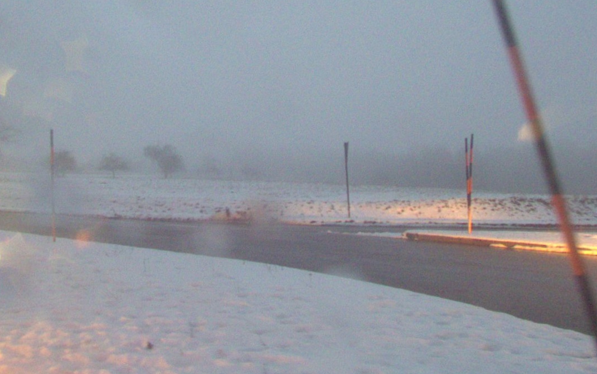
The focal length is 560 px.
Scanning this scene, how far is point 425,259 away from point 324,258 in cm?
176

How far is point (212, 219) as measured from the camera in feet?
65.9

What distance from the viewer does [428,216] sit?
23.5 meters

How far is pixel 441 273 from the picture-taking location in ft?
29.6

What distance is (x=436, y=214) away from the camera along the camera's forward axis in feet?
78.0

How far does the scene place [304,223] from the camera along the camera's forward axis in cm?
1994

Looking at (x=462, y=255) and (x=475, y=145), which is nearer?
(x=462, y=255)

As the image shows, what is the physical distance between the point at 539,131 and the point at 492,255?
30.6 ft

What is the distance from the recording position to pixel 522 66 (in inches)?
97.4

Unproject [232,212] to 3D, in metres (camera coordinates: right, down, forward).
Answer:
(-2.80, 1.05, 23.46)

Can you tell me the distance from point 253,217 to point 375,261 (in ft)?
33.9

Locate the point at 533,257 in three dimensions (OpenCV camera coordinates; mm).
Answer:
(4611, 1348, 11499)

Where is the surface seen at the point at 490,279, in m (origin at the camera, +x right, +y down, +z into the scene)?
(2.74, 1.29, 8.32)

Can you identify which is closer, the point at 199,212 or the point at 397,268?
the point at 397,268

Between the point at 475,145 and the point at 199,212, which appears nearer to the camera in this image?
the point at 475,145

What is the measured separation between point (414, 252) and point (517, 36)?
929cm

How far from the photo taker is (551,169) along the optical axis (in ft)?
7.80

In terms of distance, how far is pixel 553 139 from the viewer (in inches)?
94.4

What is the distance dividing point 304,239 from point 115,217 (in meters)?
10.7

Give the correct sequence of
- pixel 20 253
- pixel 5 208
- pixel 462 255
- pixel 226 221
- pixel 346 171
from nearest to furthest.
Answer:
pixel 20 253
pixel 462 255
pixel 226 221
pixel 346 171
pixel 5 208

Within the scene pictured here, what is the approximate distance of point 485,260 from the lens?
10362mm

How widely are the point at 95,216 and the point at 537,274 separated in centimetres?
1756

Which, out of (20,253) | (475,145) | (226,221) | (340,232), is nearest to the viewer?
(20,253)
